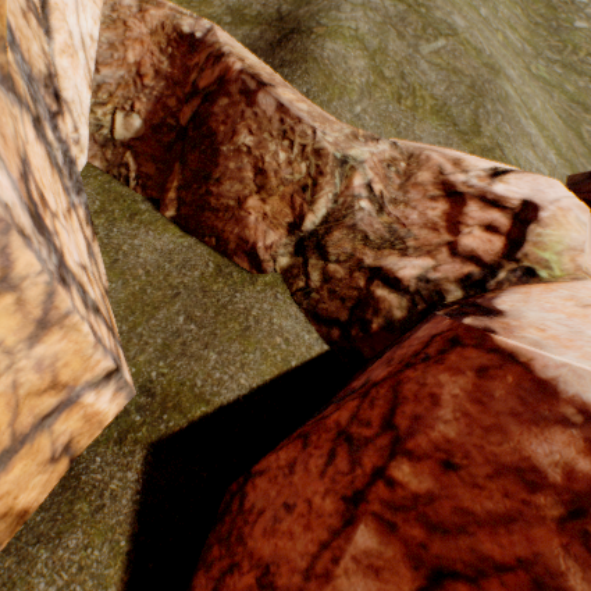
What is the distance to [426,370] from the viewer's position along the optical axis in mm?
4765

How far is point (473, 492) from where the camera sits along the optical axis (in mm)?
3845

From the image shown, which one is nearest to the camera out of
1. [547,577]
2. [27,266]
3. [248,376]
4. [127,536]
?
[547,577]

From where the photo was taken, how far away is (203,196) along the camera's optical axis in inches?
343

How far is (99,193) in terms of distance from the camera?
30.1ft

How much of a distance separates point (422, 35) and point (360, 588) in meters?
14.1

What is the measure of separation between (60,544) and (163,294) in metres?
4.02

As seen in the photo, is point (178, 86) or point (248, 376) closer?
point (248, 376)

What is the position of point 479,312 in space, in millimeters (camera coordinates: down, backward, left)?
(202, -6085, -2414)

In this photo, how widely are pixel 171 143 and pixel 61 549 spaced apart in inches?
306

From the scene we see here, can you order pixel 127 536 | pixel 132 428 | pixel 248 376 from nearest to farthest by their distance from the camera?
pixel 127 536
pixel 132 428
pixel 248 376

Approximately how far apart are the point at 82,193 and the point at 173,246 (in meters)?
1.89

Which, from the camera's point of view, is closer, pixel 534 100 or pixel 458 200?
pixel 458 200

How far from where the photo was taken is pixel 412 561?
3765 mm

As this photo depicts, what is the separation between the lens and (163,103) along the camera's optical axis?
10.0m

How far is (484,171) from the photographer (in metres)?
8.57

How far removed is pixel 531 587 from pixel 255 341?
4.80 meters

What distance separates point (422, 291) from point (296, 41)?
8517mm

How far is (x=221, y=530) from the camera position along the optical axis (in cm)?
517

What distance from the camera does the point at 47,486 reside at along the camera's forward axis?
574 centimetres

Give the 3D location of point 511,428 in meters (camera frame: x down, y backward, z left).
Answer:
(1.13, -4.00, -1.83)

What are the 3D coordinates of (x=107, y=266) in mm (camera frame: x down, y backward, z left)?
(-571, -8225, 3582)
